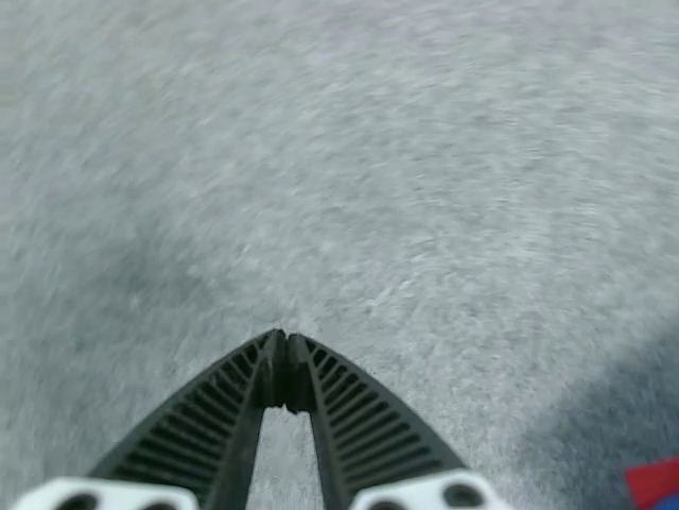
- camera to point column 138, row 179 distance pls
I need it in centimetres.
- 36 cm
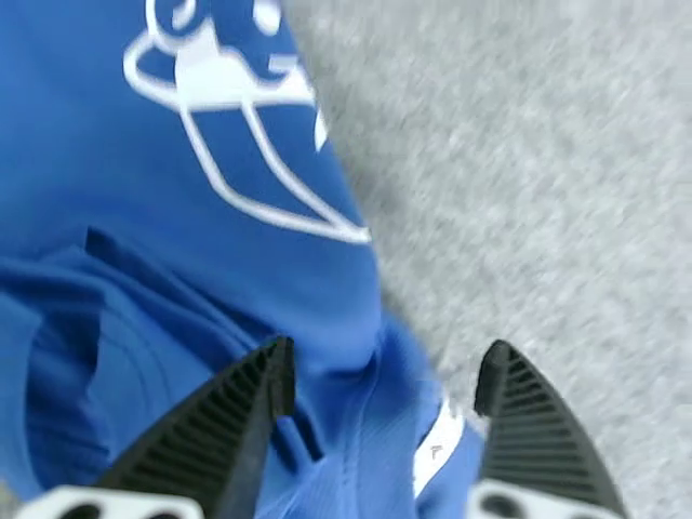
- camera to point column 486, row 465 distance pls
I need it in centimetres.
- 8 cm
